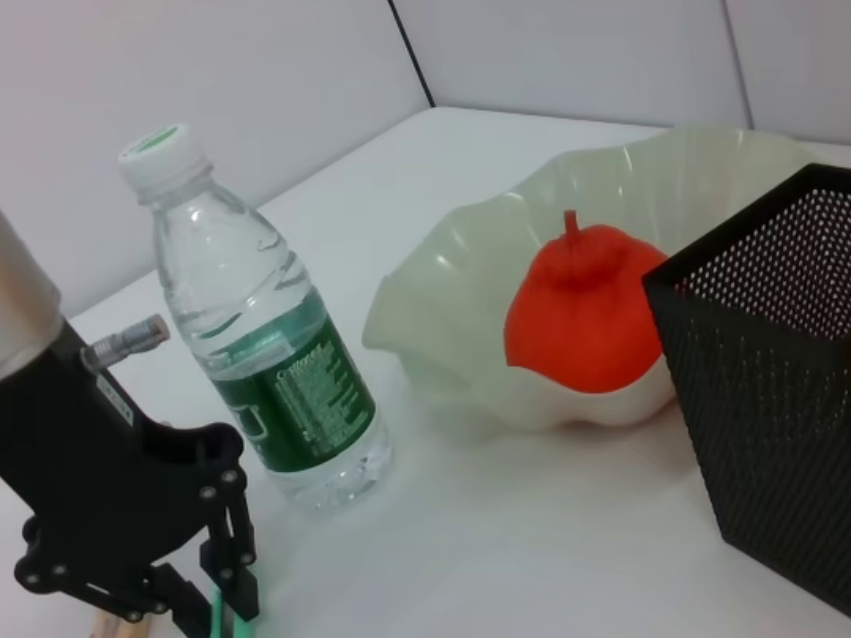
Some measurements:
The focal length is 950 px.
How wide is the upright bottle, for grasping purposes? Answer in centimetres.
I'd put it at 5.9 cm.
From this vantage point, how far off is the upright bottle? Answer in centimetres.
Maybe 39.3 cm.
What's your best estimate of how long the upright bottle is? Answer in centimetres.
It's about 17.9 cm long.
